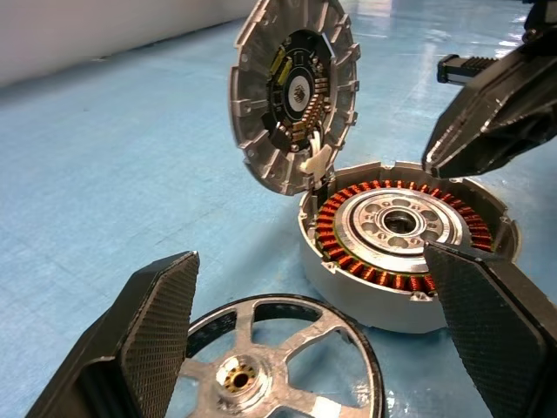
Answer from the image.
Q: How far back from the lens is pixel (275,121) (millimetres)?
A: approximately 148 mm
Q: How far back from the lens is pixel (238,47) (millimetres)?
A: approximately 116 mm
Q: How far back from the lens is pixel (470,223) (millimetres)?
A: approximately 157 mm
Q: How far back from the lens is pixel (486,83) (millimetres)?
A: approximately 122 mm
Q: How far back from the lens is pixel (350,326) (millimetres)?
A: approximately 119 mm
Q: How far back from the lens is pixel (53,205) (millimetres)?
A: approximately 226 mm
